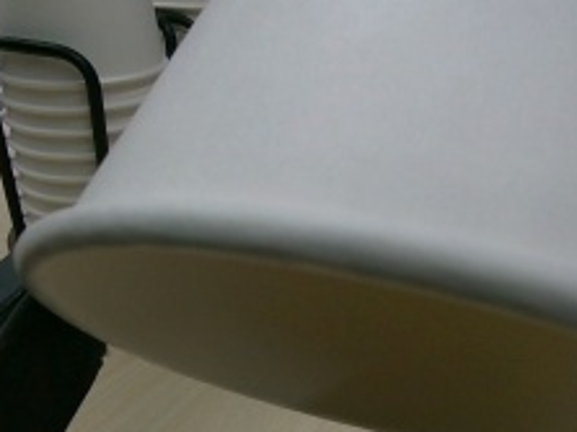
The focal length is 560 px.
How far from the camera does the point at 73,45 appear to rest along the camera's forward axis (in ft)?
0.853

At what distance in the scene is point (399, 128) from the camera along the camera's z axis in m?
0.048

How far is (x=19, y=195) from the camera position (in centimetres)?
31.0

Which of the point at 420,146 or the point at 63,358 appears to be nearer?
the point at 420,146

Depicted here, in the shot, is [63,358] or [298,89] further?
[63,358]

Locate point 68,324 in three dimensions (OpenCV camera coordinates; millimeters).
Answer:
(-31, 15, 80)

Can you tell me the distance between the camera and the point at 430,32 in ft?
0.177

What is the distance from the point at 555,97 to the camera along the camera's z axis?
0.051m

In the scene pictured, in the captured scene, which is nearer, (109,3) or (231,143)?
(231,143)

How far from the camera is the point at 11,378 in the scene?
0.231 feet

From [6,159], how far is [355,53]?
0.292 m

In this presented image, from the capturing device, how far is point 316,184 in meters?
0.045

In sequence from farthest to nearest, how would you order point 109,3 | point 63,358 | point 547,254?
1. point 109,3
2. point 63,358
3. point 547,254

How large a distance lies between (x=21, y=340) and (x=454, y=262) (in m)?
0.057

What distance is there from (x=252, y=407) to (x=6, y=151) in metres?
0.186

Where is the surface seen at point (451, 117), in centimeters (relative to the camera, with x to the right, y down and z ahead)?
(1.4, -0.9, 4.8)

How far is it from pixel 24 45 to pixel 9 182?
0.276ft

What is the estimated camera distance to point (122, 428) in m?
0.228

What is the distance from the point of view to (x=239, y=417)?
23.4cm

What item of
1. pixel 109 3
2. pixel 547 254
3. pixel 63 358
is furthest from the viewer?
pixel 109 3

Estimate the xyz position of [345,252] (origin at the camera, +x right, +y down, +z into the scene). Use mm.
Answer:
(4, 3, 41)
